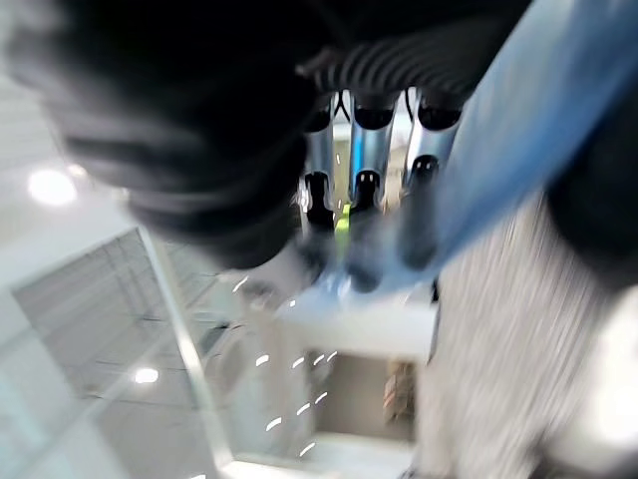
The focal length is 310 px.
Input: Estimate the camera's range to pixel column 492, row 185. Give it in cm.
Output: 10.8 centimeters
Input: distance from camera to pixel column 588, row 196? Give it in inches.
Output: 4.0 inches
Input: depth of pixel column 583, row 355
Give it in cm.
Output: 8.9 centimeters
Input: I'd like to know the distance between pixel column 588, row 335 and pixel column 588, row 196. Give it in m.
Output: 0.054 meters
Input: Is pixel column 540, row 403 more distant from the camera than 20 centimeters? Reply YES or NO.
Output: NO
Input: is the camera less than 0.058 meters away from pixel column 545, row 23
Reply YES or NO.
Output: NO
